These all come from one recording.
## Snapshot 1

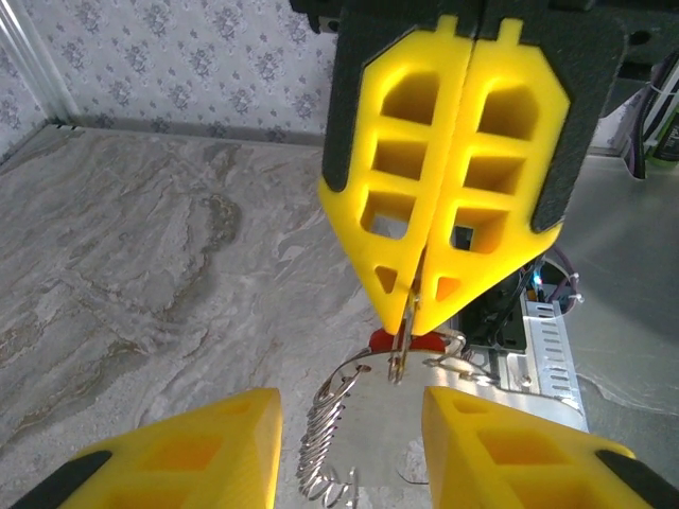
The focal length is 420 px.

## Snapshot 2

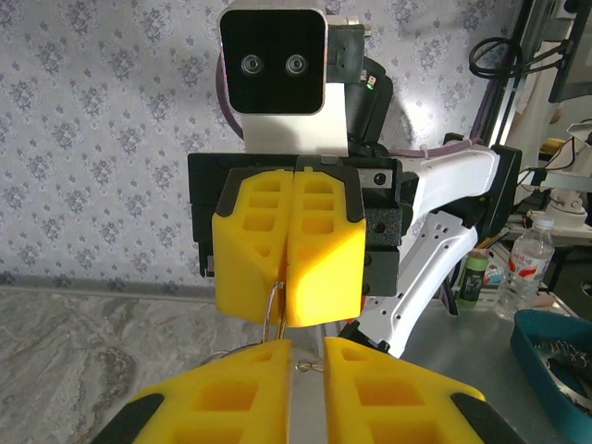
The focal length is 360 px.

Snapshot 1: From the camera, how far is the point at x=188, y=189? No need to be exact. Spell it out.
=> Sixty-three centimetres
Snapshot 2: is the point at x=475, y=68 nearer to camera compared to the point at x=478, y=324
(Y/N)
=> Y
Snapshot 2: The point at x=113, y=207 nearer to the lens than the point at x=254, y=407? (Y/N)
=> N
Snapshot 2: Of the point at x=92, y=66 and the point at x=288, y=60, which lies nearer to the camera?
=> The point at x=288, y=60
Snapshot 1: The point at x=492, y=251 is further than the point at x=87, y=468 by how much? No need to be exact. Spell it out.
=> Three centimetres
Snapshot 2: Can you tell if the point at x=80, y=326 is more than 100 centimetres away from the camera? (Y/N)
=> N
